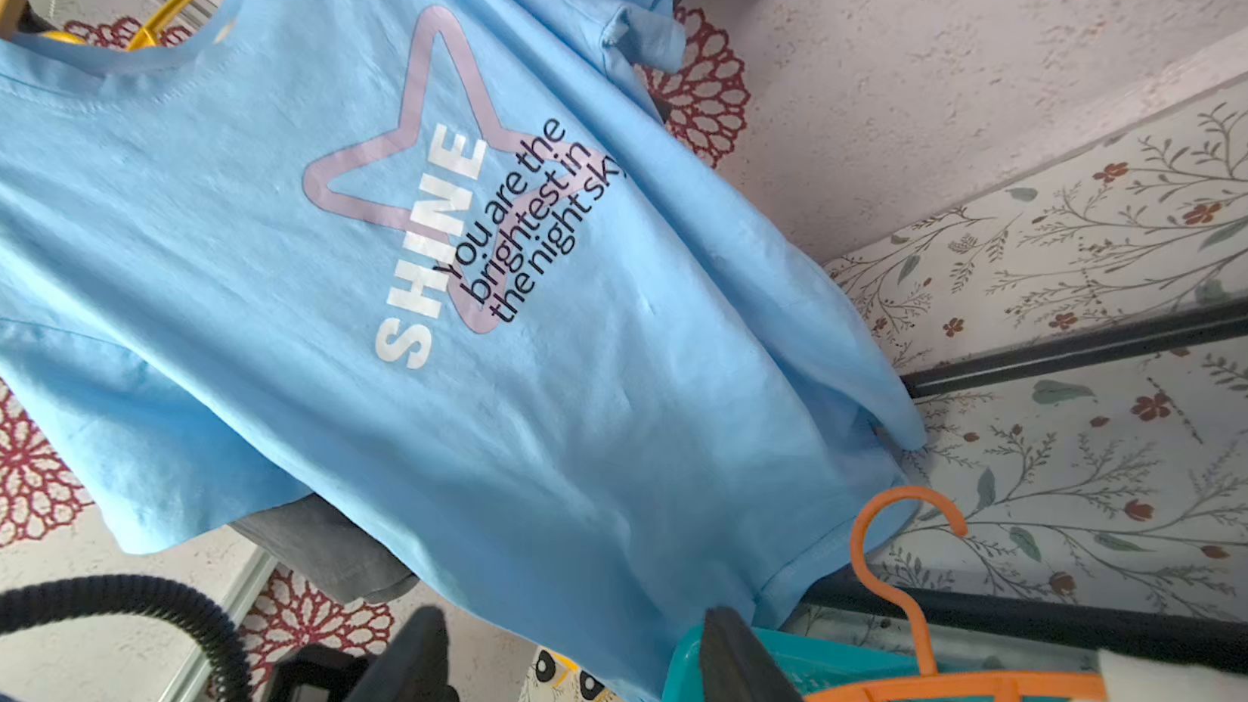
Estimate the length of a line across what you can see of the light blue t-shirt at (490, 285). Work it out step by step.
True size: about 40.8 cm
Opposite edges: (81, 479), (718, 178)
Apparent size = sqrt((718 - 81)^2 + (479 - 178)^2) = 705 px
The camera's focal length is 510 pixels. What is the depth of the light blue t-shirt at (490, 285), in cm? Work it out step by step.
Distance from the camera = focal length * true size / apparent size = 510 * 40.8 / 705 = 29.5 cm
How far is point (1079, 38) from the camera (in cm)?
39.3
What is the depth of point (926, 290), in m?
0.47
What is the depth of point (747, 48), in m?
0.49
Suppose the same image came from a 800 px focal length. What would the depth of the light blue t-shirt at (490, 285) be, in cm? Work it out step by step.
Distance from the camera = focal length * true size / apparent size = 800 * 40.8 / 705 = 46.3 cm
